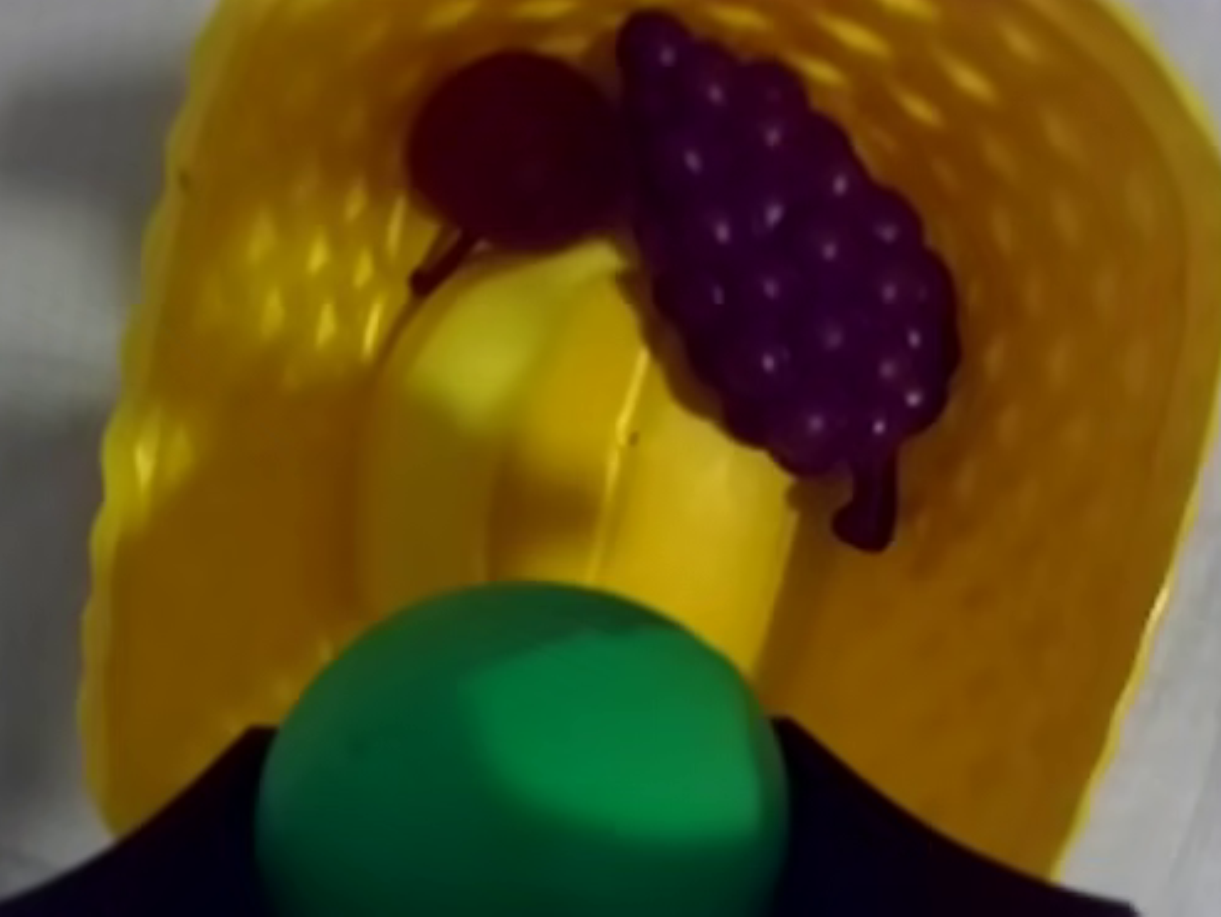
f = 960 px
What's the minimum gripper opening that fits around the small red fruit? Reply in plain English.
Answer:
The width across the small red fruit works out to 0.050 meters.
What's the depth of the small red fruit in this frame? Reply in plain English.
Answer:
Along the camera's viewing axis, the small red fruit is 0.214 meters out.
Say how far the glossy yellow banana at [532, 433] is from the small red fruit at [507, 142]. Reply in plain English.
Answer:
The direct distance between the glossy yellow banana and the small red fruit works out to 0.071 meters.
